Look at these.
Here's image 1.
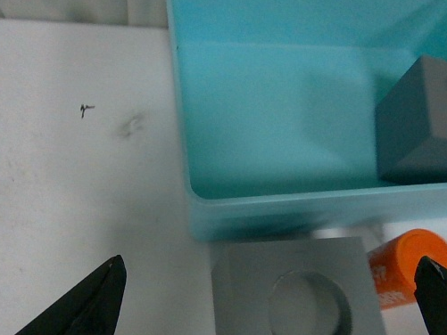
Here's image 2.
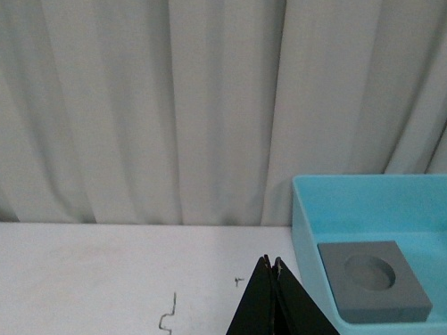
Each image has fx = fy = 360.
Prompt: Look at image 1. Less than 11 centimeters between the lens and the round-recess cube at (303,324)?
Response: no

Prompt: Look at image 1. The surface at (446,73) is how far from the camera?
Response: 30.8 centimeters

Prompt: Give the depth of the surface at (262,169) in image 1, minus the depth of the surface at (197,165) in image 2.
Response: -14.2 centimeters

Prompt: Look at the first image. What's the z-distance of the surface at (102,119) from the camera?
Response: 32.6 centimeters

